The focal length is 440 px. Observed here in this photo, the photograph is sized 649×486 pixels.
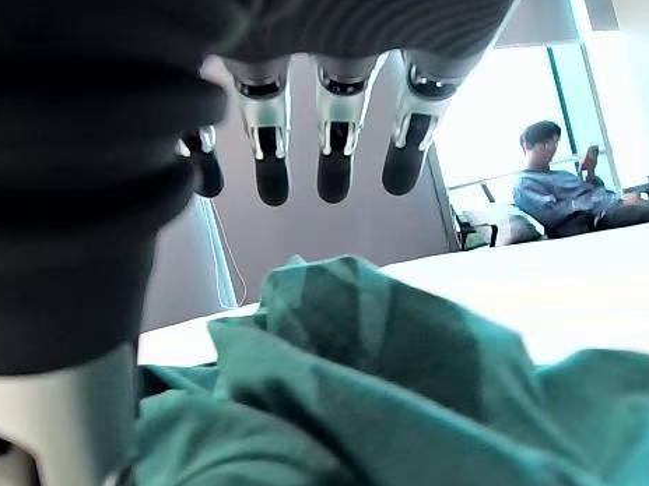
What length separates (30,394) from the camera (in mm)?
62

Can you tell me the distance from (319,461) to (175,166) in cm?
7.8

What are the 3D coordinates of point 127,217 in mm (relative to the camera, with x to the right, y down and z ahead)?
(-25, -3, 58)

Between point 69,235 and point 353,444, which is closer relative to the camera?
point 69,235

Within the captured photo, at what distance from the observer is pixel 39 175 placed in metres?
0.051

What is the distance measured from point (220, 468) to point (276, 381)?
3.0 centimetres

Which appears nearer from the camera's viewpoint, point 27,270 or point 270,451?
point 27,270

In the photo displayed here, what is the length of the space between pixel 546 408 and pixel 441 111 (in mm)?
104

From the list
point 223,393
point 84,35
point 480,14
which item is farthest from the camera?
point 223,393

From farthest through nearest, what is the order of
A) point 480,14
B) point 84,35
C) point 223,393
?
1. point 223,393
2. point 480,14
3. point 84,35

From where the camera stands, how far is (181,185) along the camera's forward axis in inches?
2.60

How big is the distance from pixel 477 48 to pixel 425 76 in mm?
26

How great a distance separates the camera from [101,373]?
0.067 metres

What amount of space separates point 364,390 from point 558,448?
0.053 metres

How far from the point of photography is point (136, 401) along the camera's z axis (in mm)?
78

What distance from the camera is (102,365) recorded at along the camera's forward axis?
6.6 cm

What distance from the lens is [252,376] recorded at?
0.134m

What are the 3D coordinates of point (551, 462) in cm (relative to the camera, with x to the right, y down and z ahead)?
(4.9, 4.8, 9.0)

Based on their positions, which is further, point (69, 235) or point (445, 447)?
point (445, 447)

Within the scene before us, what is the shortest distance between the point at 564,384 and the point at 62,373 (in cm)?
13.2

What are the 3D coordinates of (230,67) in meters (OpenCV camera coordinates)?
(-0.032, -0.059, 0.156)

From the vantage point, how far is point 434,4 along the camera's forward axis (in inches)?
3.42

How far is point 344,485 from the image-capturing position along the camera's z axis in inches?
3.85
